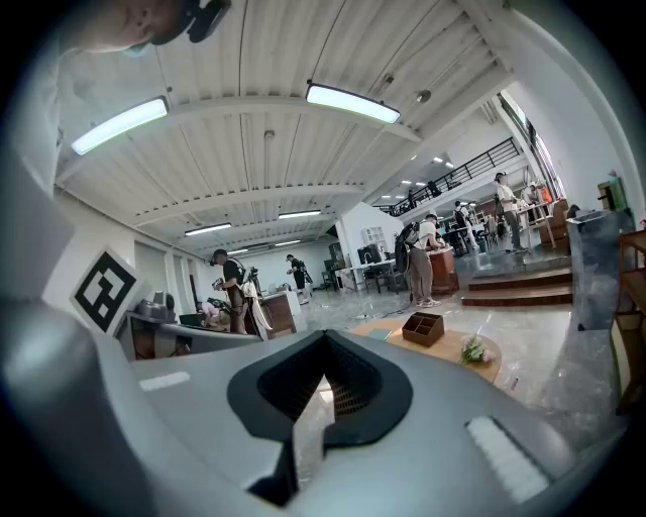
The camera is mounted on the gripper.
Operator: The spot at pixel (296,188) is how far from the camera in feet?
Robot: Approx. 10.0ft.
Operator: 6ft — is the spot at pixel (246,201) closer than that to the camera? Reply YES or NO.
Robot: NO.
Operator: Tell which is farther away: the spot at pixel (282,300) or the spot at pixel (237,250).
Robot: The spot at pixel (237,250).
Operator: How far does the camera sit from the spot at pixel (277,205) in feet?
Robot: Approx. 12.0ft.
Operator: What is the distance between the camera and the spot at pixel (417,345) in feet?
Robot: Approx. 2.2ft.
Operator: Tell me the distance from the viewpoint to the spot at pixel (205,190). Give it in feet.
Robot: Approx. 7.2ft.
